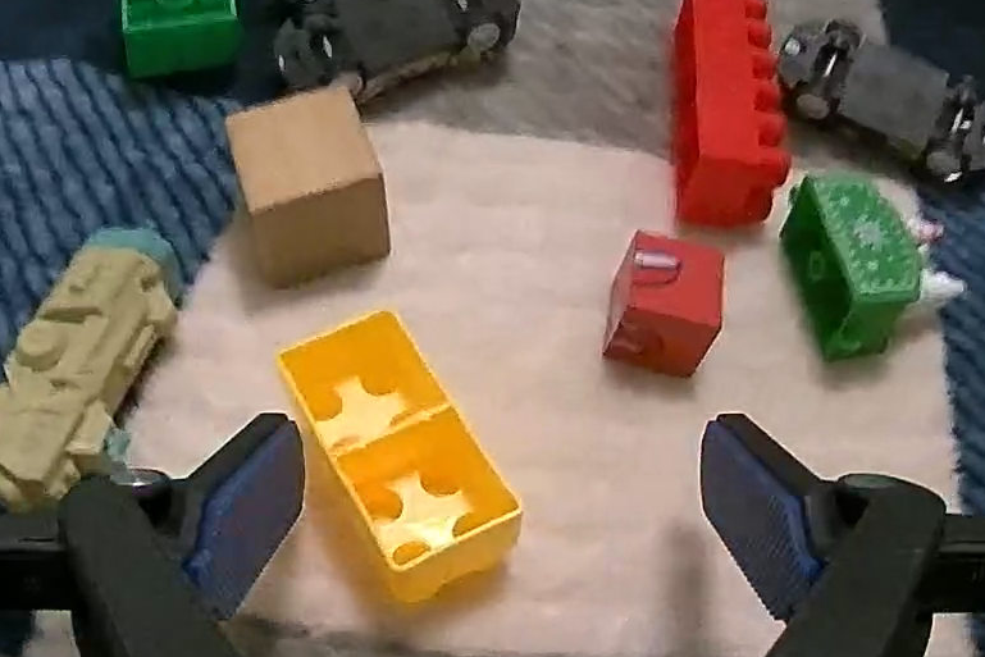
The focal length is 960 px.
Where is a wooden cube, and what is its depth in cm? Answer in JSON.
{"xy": [310, 186], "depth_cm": 19.9}
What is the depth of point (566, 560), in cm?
16.9
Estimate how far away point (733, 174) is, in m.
0.216
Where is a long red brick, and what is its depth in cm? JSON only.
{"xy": [725, 103], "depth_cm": 22.5}
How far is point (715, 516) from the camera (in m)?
0.136
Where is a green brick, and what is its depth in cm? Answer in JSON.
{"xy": [178, 5], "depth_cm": 24.5}
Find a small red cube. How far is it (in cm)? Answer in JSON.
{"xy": [664, 304], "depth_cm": 18.9}
